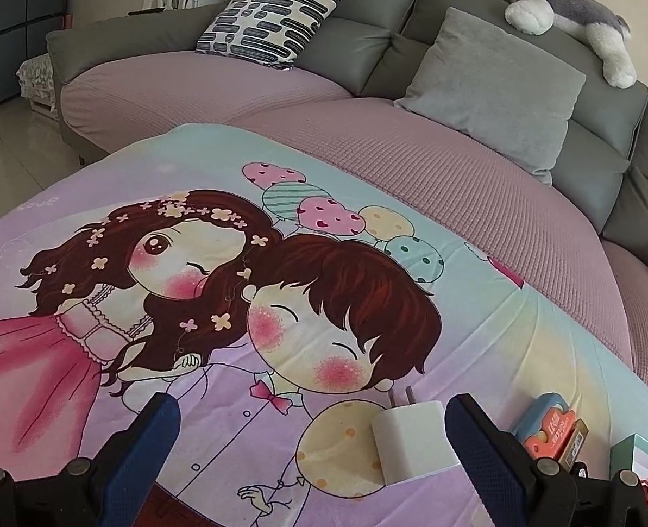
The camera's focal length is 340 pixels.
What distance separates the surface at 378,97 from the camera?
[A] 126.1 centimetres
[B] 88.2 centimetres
[B]
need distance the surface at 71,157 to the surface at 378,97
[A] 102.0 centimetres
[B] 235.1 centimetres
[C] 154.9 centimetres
[C]
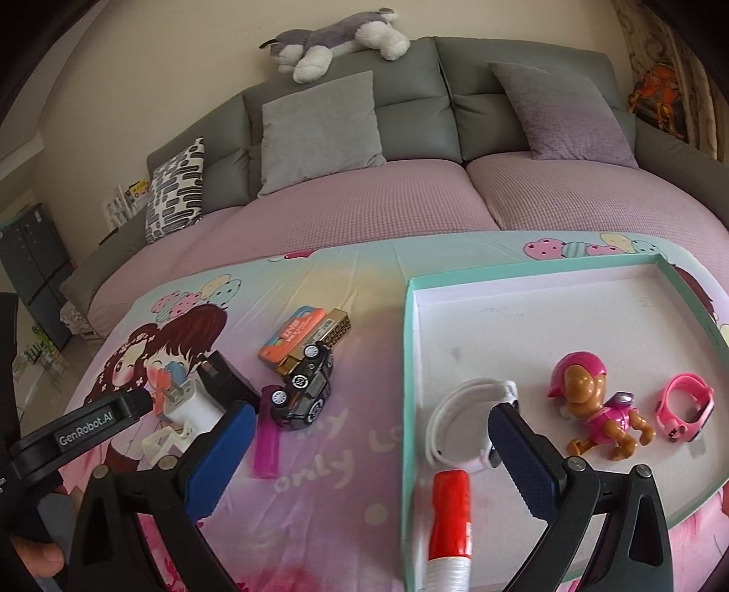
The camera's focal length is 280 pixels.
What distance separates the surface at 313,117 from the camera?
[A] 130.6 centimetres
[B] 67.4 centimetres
[B]
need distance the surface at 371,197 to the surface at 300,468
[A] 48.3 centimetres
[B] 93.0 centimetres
[A]
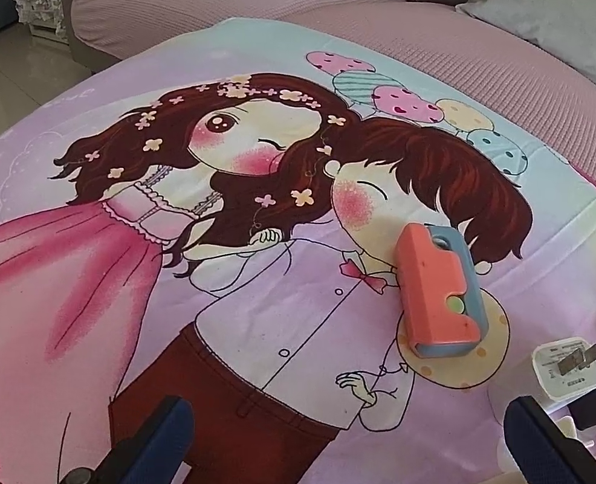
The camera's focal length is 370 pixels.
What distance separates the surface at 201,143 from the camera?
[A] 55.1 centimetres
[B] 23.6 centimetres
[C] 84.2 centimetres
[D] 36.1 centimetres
[B]
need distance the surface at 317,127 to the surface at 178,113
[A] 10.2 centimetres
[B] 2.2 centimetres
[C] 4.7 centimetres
[A]
